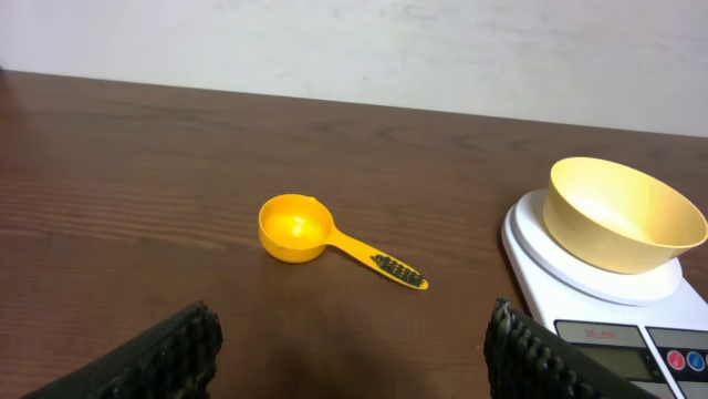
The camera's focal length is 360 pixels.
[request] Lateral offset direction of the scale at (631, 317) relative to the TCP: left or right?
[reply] right
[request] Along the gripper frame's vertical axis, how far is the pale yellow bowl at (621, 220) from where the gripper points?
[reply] 9.5 centimetres down
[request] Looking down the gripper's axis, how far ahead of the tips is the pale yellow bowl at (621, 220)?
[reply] roughly 22.8 centimetres
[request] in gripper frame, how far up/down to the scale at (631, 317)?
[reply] 13.0 centimetres down
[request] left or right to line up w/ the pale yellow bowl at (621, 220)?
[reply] right
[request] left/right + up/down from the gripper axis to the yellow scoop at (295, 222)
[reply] 5.5 centimetres left, 9.1 centimetres down
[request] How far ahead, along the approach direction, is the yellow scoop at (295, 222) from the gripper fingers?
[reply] roughly 21.6 centimetres
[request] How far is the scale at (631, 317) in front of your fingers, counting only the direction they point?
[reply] roughly 13.7 centimetres
